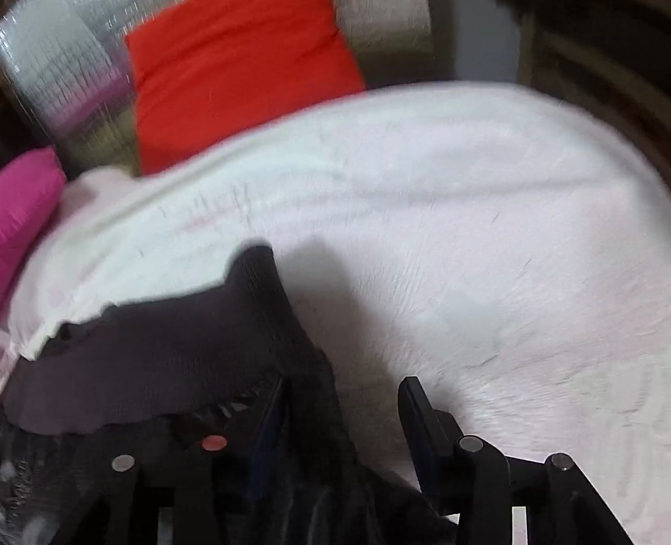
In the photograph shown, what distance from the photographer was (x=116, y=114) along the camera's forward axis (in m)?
0.54

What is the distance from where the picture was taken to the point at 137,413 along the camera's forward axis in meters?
0.14

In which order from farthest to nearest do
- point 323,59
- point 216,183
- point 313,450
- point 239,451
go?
point 323,59 → point 216,183 → point 313,450 → point 239,451

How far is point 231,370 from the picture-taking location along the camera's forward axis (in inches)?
5.68

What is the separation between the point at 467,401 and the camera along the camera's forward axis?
12.7 cm

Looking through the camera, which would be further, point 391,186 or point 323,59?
point 323,59

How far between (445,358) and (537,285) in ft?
0.23

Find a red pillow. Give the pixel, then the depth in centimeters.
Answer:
(241, 55), 36.8 centimeters

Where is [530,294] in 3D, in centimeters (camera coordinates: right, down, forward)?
(10.7, 1.0, 14.8)

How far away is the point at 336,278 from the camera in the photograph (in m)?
0.19

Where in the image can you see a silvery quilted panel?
(65, 71)

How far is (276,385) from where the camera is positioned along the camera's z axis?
0.11m

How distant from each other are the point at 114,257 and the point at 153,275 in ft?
0.34

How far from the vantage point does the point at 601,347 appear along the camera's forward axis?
0.12 m

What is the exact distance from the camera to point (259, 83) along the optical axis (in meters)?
0.38

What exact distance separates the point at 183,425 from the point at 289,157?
0.24m

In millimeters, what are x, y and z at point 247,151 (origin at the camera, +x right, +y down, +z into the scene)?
(-94, -132, 314)

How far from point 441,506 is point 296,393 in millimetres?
75

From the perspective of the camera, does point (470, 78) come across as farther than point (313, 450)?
Yes
